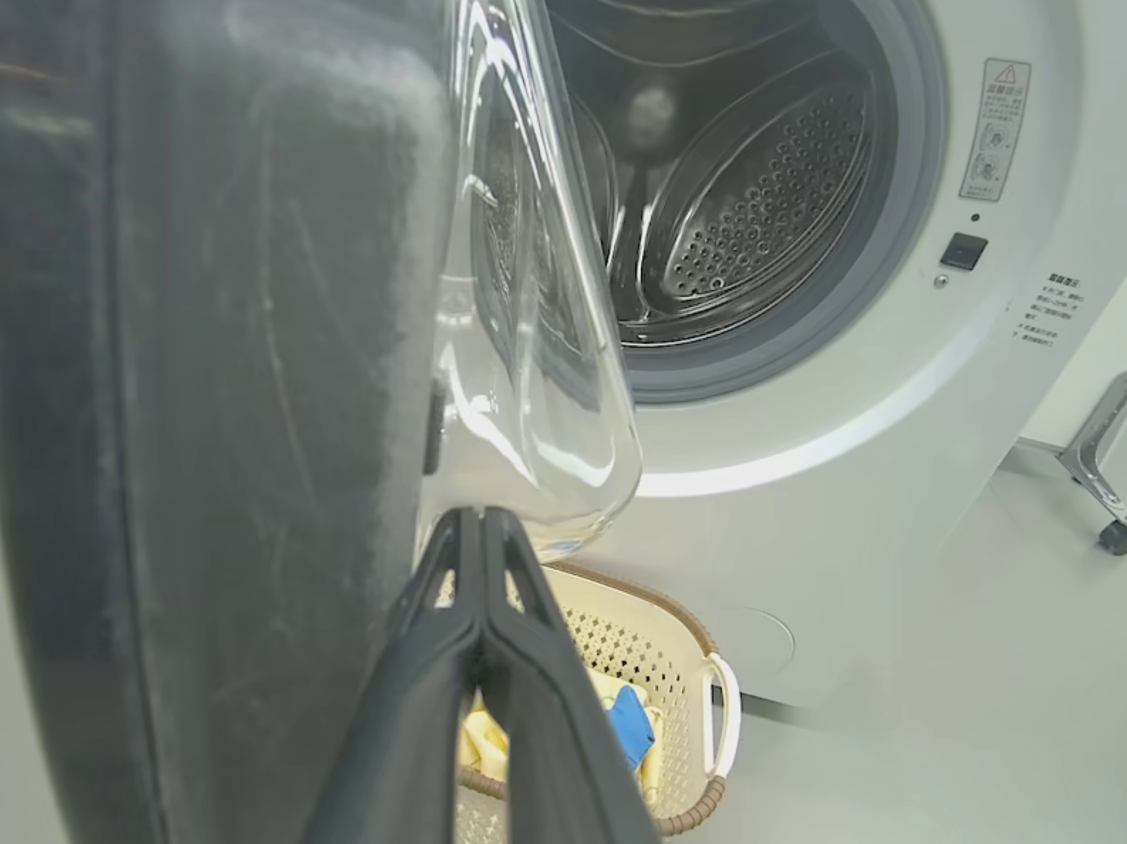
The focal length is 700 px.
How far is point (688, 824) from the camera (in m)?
0.44
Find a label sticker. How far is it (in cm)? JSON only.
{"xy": [1006, 76], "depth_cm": 39.6}
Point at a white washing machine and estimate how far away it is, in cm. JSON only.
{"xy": [898, 114], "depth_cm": 41.4}
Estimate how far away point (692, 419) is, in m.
0.56
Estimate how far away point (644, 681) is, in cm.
63.3
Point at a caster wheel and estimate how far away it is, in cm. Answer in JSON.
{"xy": [1120, 537], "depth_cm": 105.0}
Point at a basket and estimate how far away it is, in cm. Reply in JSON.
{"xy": [640, 637], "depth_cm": 62.2}
